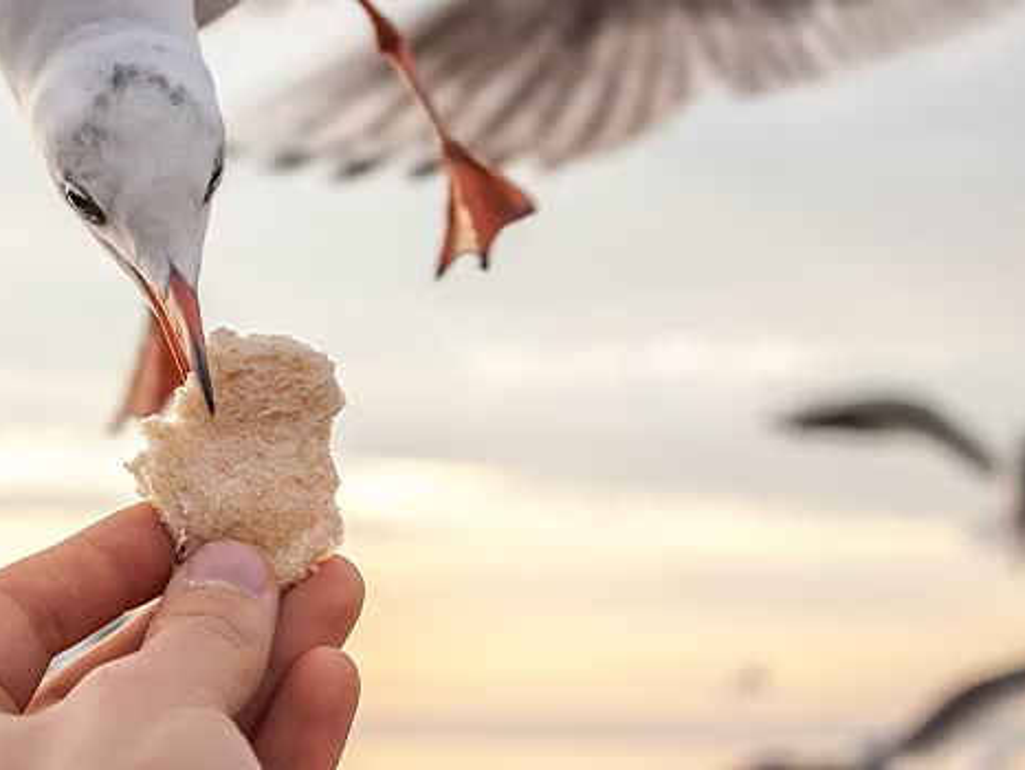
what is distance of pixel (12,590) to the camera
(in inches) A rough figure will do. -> 19
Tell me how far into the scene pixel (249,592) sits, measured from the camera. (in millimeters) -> 477
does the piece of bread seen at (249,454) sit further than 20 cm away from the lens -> Yep
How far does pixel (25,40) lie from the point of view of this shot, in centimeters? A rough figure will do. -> 60
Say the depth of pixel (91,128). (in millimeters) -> 540
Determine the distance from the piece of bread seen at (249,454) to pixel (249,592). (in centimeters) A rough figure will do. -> 5
